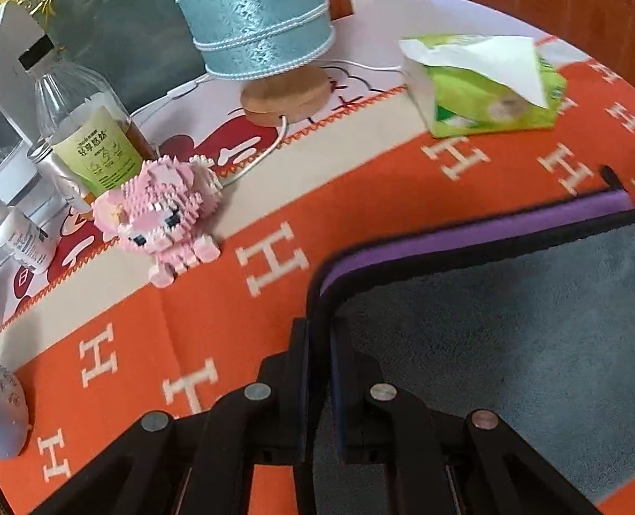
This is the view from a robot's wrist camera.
Please determine how far apart the bottle at (x=90, y=135) and the pink brick pig at (x=159, y=215) are. Answer in cm.
10.1 centimetres
Give the depth of the pink brick pig at (x=159, y=215) relative to the camera. Answer in cm.
20.3 centimetres
Which sits closer to the camera, the green tissue box at (x=486, y=92) or the spot at pixel (x=124, y=51), in this frame?
the green tissue box at (x=486, y=92)
dist the spot at pixel (x=124, y=51) to the spot at pixel (x=344, y=379)? Answer in cm.
55.2 centimetres
Tell me how far into the scene the bottle at (x=90, y=135) sits, measured from the camera. Answer in cm.
20.3 centimetres
The towel at (x=528, y=327) and the spot at pixel (x=383, y=206): which is further from the camera?
the spot at pixel (x=383, y=206)
Of the spot at pixel (x=534, y=410) and the spot at pixel (x=344, y=379), which sits deeper in the scene?
the spot at pixel (x=534, y=410)
